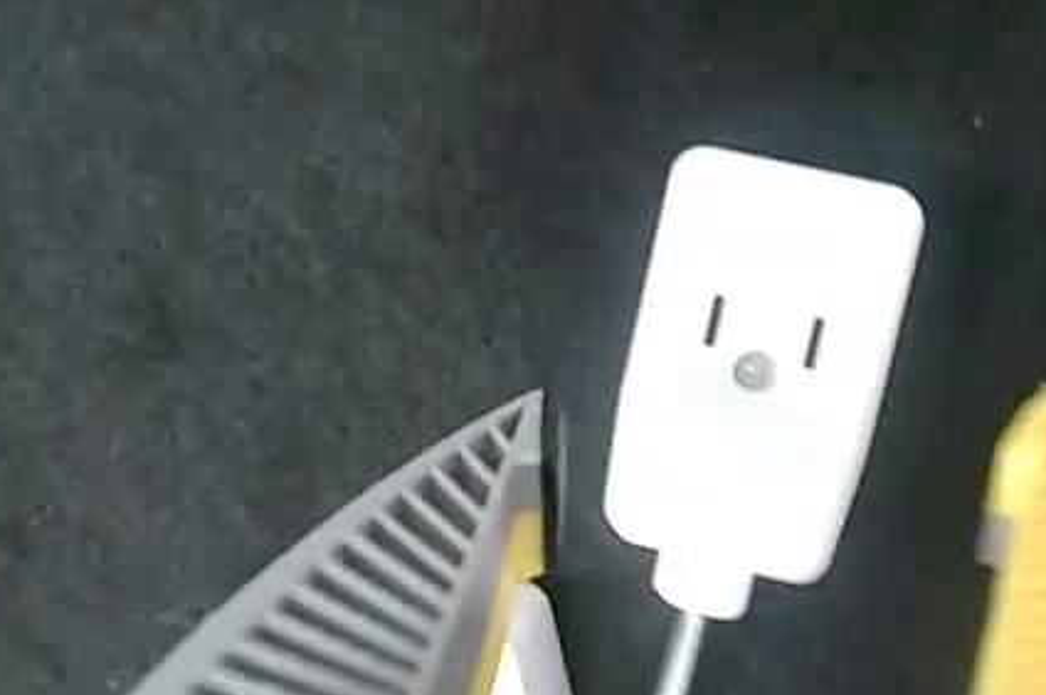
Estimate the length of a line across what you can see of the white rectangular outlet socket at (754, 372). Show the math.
True span ≈ 5.4 cm
Edge pixels: (695, 609), (805, 169)
Span in pixels = √((805 - 695)² + (609 - 169)²) = 454 px
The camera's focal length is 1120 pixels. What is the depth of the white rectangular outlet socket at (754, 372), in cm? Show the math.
Distance from the camera = focal length × true span / span in pixels = 1120 × 5.4 / 454 = 13.3 cm
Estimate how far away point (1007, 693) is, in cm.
8.5
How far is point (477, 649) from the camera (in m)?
0.098
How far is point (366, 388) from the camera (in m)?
0.163
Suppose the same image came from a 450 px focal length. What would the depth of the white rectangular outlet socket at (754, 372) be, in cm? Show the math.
Distance from the camera = focal length × true span / span in pixels = 450 × 5.4 / 454 = 5.4 cm
